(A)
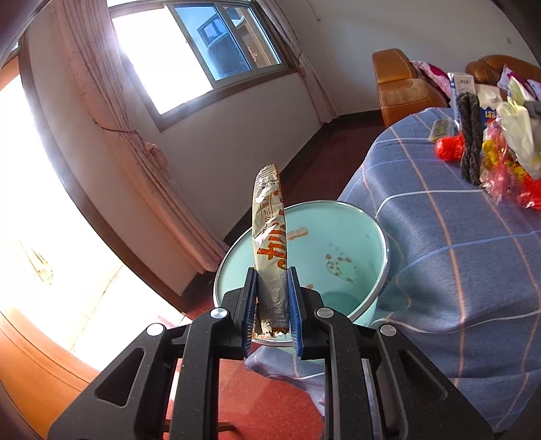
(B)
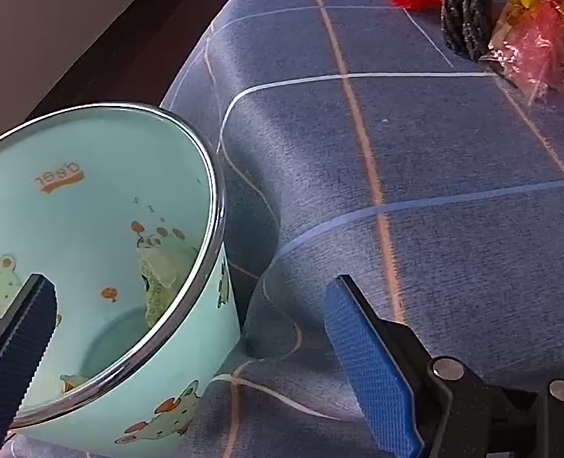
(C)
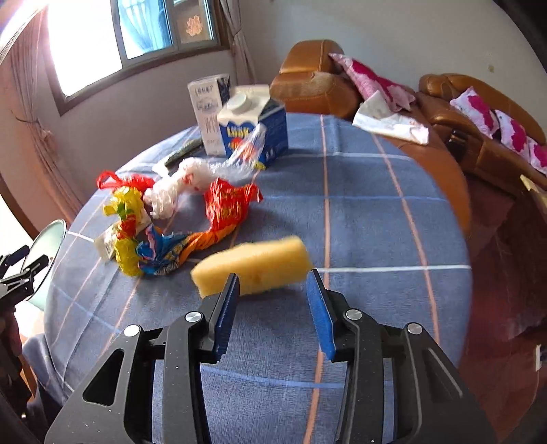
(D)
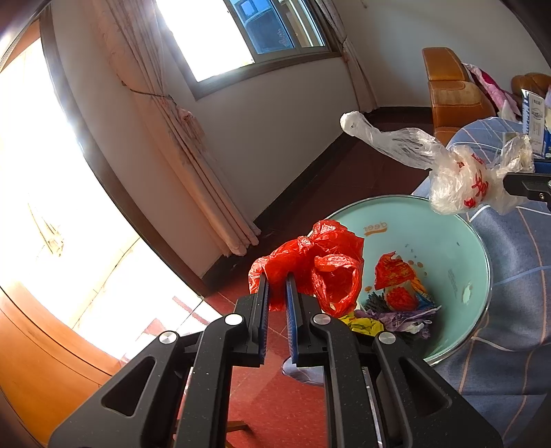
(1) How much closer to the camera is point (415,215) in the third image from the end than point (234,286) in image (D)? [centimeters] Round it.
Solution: 91 cm
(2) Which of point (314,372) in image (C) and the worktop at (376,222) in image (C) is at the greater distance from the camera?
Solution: the worktop at (376,222) in image (C)
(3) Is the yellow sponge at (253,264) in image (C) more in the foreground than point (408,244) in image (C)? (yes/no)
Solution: yes
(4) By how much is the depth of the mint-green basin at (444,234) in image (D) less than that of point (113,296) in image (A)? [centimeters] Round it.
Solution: 146 cm
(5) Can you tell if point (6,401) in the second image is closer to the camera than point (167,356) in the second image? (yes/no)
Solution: yes
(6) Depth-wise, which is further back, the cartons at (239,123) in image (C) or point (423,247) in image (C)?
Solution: the cartons at (239,123) in image (C)
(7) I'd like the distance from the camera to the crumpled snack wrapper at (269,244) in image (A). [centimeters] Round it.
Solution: 14 cm
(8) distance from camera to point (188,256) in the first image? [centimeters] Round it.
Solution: 105 cm
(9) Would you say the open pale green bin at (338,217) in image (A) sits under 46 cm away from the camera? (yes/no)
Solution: yes
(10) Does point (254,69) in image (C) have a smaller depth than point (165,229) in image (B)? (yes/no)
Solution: no
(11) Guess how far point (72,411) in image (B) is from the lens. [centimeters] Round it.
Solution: 14 cm
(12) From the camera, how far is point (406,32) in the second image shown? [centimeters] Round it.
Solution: 26 cm
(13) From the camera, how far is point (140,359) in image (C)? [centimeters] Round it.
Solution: 5 cm
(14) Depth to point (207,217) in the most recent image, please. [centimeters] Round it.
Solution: 92 cm
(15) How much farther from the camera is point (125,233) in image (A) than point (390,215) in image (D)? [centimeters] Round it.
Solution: 54 cm
